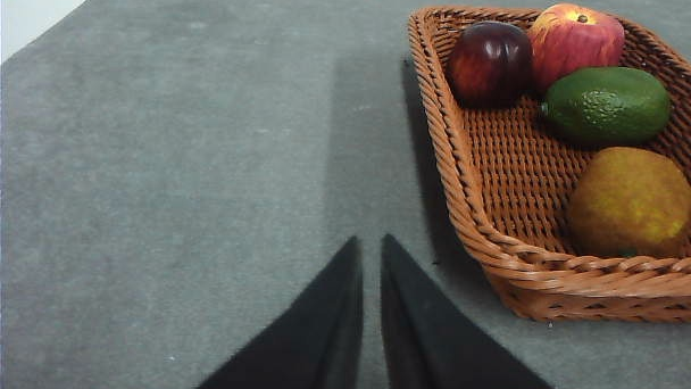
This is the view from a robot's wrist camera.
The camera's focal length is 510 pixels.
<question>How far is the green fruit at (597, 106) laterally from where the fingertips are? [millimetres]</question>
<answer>It comes to 142 millimetres right.</answer>
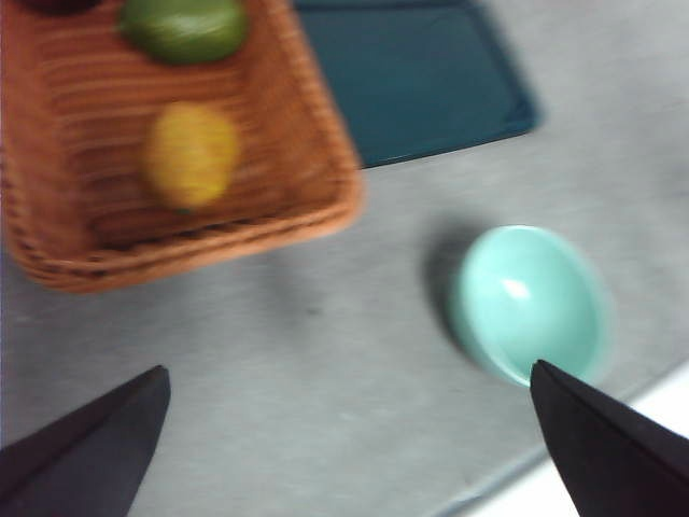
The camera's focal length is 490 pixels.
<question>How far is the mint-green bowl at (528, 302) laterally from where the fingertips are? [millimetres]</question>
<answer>It comes to 143 millimetres right.</answer>
